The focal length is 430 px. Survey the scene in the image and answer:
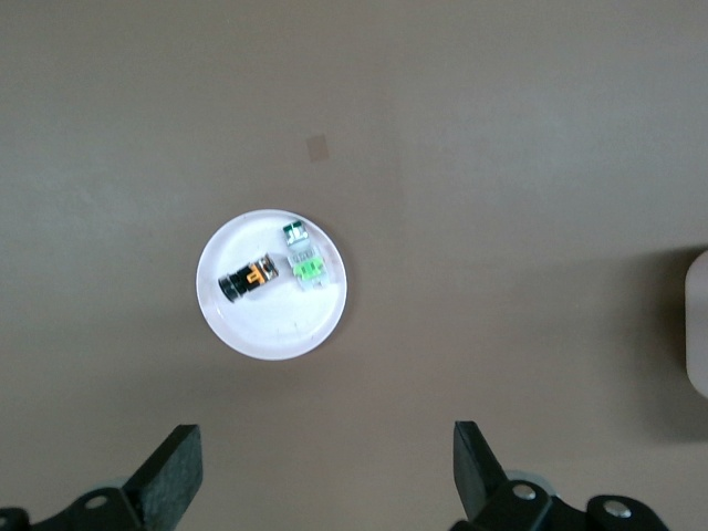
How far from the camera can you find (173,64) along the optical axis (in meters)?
0.52

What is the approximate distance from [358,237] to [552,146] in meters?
0.26

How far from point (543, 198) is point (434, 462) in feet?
1.21

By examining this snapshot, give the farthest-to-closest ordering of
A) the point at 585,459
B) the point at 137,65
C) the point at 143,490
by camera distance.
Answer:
the point at 585,459 → the point at 137,65 → the point at 143,490

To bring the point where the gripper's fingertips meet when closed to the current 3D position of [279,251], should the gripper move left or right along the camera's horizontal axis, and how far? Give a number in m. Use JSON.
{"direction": "left", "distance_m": 0.087}

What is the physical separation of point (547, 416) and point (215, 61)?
2.010 feet

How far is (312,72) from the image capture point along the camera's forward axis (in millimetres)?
516

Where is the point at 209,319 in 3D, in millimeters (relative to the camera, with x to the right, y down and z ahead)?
(-186, 61, 538)

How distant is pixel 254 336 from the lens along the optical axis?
0.55m

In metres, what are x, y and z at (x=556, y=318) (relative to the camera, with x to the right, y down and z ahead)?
(0.254, 0.061, 0.543)

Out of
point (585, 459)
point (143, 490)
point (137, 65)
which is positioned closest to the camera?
point (143, 490)

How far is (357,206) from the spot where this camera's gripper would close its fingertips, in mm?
394

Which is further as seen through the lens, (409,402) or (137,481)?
(409,402)

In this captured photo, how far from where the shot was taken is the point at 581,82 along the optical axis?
1.679ft

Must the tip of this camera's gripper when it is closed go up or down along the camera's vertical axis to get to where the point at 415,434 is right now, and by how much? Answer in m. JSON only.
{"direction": "down", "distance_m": 0.153}

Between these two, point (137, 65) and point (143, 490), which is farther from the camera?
point (137, 65)

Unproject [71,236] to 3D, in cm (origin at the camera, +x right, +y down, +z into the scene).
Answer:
(-36.5, -4.4, 54.2)

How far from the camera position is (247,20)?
511 millimetres

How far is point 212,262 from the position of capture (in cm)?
53.7

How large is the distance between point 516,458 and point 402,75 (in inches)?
20.07

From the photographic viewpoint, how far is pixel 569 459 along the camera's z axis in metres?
0.56

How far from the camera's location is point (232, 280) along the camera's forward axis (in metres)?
0.51

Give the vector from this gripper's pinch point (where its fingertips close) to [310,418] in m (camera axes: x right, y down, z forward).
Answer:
(-0.052, 0.133, 0.398)

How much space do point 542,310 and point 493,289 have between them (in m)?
0.07

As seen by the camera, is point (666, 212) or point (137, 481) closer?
point (137, 481)

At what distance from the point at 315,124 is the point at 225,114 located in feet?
0.37

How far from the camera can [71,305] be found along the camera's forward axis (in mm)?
552
